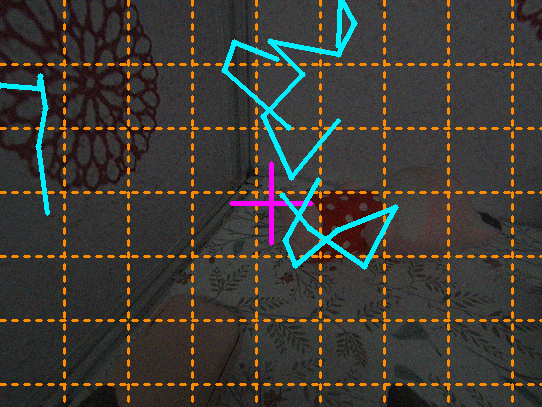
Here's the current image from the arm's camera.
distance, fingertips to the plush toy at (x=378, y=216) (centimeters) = 21.5
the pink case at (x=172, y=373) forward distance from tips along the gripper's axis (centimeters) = 7.1
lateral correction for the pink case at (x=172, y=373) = left
